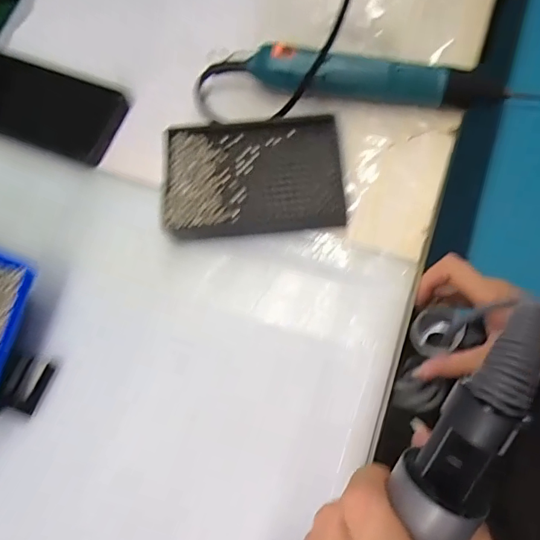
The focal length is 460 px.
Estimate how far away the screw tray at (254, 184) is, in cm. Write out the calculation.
Edge pixels: (162, 188), (343, 173)
True span ≈ 14.2 cm
Apparent span = sqrt((343 - 162)^2 + (188 - 173)^2) = 182 px
Distance from the camera = focal length * true span / apparent span = 460 * 14.2 / 182 = 35.9 cm
